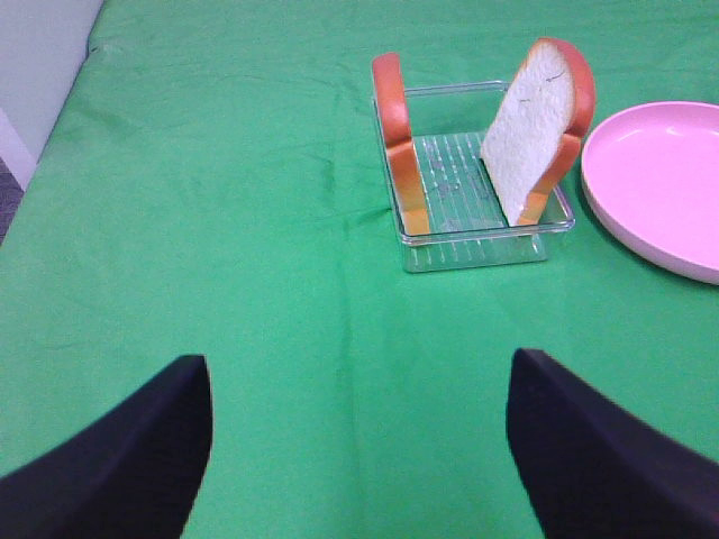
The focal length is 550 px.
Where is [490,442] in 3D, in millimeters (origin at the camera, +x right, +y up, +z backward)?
(85, -126, -356)

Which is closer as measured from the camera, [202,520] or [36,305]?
[202,520]

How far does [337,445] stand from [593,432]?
0.966ft

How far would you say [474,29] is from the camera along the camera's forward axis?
695 mm

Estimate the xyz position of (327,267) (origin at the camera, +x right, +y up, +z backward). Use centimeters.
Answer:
(-2.4, -1.9, -45.2)

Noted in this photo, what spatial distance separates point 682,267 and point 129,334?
416 mm

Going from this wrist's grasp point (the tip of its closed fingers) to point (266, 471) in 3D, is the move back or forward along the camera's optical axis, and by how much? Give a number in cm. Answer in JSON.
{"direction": "forward", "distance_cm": 22.7}

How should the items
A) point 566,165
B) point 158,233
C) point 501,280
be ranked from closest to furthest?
point 566,165, point 501,280, point 158,233

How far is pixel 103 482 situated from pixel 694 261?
1.452ft

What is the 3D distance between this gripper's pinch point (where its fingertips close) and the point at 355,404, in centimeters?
26.5

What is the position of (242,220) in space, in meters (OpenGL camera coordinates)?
(-0.102, 0.022, -0.490)

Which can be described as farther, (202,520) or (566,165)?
(566,165)

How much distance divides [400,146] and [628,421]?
318mm

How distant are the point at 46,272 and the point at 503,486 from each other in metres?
0.382

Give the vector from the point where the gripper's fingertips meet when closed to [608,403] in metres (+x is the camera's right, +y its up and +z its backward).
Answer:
(0.042, 0.005, 0.027)

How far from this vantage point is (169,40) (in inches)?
27.28

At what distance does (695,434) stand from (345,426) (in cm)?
22.4

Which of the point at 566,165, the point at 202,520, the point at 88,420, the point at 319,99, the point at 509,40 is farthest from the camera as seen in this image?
the point at 509,40

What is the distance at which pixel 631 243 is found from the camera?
440 millimetres

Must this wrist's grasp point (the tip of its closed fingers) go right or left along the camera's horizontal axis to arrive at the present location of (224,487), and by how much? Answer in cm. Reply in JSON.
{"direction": "left", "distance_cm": 8.1}

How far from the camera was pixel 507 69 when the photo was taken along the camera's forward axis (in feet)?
2.088

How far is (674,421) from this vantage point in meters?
0.363

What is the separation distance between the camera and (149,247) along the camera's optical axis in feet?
1.546

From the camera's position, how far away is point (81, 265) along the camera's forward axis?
46.0cm

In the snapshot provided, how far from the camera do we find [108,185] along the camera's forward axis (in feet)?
1.716

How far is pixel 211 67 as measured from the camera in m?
0.652
